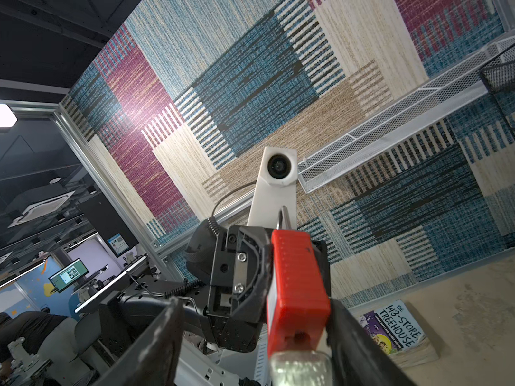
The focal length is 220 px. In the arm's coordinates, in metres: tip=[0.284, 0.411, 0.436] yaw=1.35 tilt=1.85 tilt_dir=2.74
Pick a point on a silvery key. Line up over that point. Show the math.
Silvery key: at (297, 367)
Going straight down, the gripper lands at: (272, 344)
Gap right in the image ≈ 0.008 m
Gap up in the image ≈ -0.011 m
Image right, in the arm's axes = (cos(yaw), sin(yaw)) = (cos(1.35), sin(1.35)) = (0.219, 0.976)
Image up, in the arm's axes = (-sin(yaw), cos(yaw)) = (-0.976, 0.219)
Move = gap right × image right + gap up × image up = 0.008 × (0.219, 0.976) + (-0.011) × (-0.976, 0.219) = (0.012, 0.005) m
Target = tip + move = (0.284, 0.411) + (0.012, 0.005) = (0.296, 0.416) m
Length of the move = √(0.012² + 0.005²) = 0.013 m
Lined up before moving (within 0.02 m)? 0.013 < 0.02, so yes
